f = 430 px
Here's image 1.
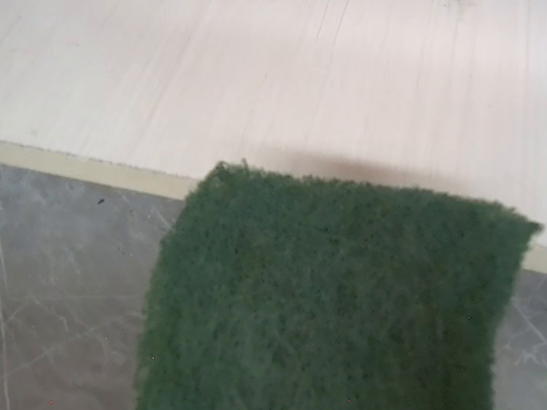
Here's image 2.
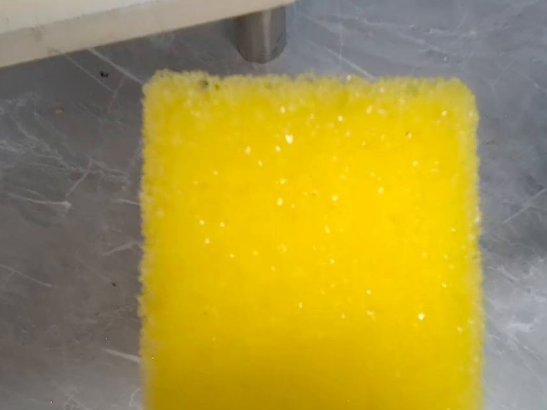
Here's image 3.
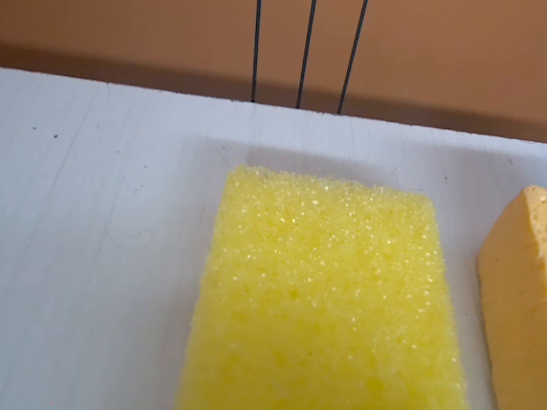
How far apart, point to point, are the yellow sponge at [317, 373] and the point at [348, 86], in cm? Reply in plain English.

It comes to 29.6 centimetres.

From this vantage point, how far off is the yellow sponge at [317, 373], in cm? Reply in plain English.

Depth: 9.4 centimetres.

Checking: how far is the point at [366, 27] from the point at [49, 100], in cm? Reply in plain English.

Best guess: 22.4 centimetres.

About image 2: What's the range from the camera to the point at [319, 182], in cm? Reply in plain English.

About 8.9 centimetres from the camera.

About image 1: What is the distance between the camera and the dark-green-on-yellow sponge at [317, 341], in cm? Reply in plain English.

Around 7.4 centimetres.

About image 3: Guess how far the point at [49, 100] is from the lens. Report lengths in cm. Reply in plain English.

18.3 centimetres, roughly.

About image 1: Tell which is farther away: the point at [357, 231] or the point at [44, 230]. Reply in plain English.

The more distant is the point at [44, 230].

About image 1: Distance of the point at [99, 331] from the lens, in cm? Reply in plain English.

I'd estimate 21.0 centimetres.

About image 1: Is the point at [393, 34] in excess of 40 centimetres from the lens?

no

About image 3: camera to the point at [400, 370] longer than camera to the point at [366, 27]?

no

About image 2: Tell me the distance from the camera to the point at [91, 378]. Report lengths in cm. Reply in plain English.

Estimated at 20.0 centimetres.

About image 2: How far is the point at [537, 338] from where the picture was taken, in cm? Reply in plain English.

I'd say 19.9 centimetres.

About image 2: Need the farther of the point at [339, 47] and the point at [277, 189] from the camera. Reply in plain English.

Farther: the point at [339, 47]

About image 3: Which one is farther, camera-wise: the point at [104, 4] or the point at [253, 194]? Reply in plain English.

It's the point at [104, 4].

